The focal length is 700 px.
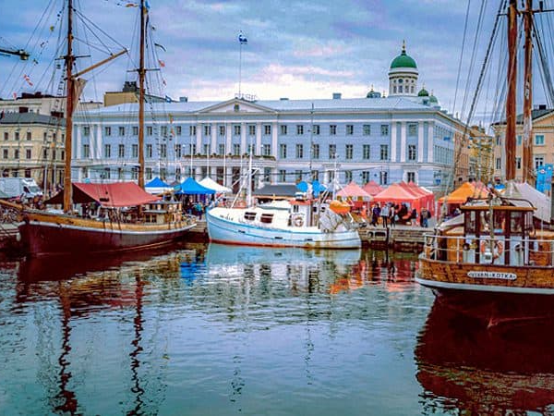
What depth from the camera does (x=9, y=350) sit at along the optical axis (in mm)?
20878

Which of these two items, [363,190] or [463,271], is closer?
[463,271]

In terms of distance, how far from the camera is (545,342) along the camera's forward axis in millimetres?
21683

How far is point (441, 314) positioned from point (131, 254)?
26.4 m

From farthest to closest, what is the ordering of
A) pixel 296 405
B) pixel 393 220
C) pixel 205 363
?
pixel 393 220 → pixel 205 363 → pixel 296 405

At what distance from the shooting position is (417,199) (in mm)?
59080

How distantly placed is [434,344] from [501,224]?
4.91 meters

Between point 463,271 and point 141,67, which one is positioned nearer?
point 463,271

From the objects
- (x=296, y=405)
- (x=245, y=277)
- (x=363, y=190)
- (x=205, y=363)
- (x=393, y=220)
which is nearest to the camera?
(x=296, y=405)

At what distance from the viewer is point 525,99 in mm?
32769

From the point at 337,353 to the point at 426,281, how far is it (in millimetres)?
3876

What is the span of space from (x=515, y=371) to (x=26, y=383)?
12.9 m

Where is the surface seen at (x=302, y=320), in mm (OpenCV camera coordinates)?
(945, 4173, 25944)

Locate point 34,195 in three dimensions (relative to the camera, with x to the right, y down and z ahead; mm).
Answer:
(-24481, -1257, 70798)

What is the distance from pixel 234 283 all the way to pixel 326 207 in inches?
787

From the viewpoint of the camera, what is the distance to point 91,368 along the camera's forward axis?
19140 millimetres

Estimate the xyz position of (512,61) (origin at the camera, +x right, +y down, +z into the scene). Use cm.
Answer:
(955, -592, 2812)

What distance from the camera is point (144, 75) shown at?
60.0 metres

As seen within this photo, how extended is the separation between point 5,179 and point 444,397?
6207 centimetres

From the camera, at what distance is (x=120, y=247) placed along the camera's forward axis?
156 feet

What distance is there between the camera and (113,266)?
4040 cm

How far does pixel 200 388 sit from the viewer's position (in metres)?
17.6

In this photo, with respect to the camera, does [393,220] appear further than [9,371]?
Yes
